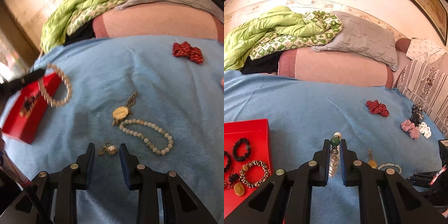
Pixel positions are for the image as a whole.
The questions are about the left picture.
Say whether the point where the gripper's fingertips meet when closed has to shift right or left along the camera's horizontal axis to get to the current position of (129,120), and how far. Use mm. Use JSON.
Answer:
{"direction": "right", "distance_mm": 30}

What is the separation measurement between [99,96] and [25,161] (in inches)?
8.90

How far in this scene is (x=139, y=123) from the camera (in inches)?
5.66

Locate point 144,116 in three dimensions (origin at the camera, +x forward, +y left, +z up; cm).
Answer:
(14.9, -4.8, -0.6)

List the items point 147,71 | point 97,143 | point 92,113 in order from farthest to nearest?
point 147,71 → point 92,113 → point 97,143

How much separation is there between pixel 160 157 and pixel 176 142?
0.03 m

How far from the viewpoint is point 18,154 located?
0.586ft

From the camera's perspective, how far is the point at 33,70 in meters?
0.12

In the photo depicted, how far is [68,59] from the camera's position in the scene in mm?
431

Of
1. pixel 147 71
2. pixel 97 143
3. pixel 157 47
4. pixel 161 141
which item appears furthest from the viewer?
pixel 157 47

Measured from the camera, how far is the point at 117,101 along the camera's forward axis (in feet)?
0.60

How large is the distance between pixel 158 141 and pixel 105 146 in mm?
70

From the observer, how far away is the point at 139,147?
4.87 inches

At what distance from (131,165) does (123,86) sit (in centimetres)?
15.5

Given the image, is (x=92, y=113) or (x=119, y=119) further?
(x=92, y=113)

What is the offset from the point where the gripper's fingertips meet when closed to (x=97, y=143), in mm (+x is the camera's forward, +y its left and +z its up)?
(16, 14, 0)

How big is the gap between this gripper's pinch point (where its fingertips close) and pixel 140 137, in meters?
0.04

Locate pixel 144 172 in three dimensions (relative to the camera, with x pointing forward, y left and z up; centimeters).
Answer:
(6.7, -2.5, -4.4)

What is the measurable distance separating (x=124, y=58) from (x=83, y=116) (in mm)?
203

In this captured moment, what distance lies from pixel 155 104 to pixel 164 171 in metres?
0.10

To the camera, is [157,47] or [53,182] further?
[157,47]

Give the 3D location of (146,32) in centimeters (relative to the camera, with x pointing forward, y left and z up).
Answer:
(40.2, -17.6, 39.9)

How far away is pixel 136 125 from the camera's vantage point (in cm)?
14.4

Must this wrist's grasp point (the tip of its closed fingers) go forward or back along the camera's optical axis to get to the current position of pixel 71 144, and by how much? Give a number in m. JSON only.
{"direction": "forward", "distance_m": 0.024}

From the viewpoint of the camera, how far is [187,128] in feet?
0.38

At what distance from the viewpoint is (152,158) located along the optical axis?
11.0cm

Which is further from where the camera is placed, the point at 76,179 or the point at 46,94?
the point at 46,94
